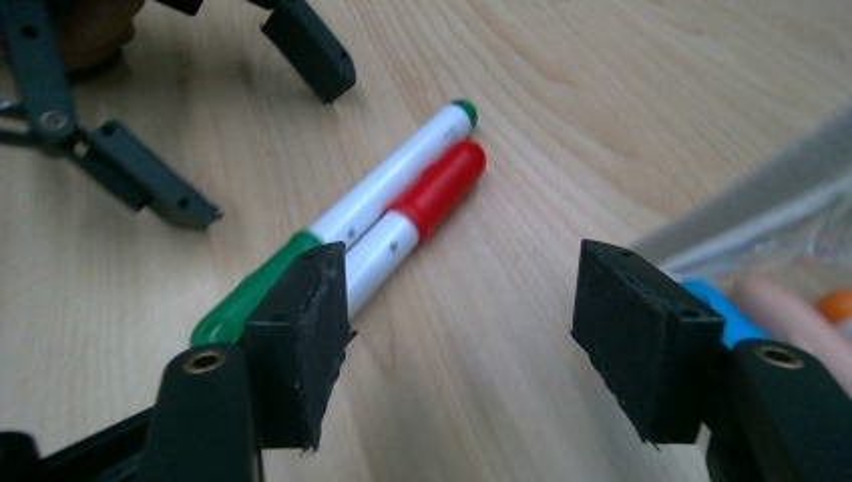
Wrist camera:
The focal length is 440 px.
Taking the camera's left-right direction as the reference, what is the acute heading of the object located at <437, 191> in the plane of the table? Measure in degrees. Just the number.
55

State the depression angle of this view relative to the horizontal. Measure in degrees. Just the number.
56

